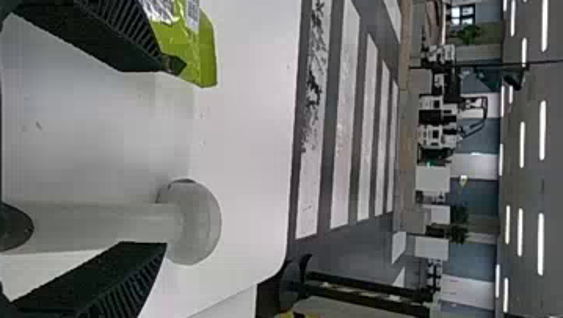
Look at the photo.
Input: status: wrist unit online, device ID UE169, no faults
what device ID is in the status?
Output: UE169
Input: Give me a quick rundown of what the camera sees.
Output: The view is rotated sideways, with black ribbed gripper fingers at the left over a white tabletop. A shiny green packet and a whitish cylindrical object with a round end are on or near the table. Beyond it is a large indoor space with a striped floor area, equipment, plants and long ceiling lights.
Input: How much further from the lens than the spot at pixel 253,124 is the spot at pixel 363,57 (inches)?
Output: about 134.3 in
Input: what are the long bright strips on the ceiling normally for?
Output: Lighting the room.
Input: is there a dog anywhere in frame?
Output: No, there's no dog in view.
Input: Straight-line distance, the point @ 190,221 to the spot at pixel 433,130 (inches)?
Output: about 361.3 in
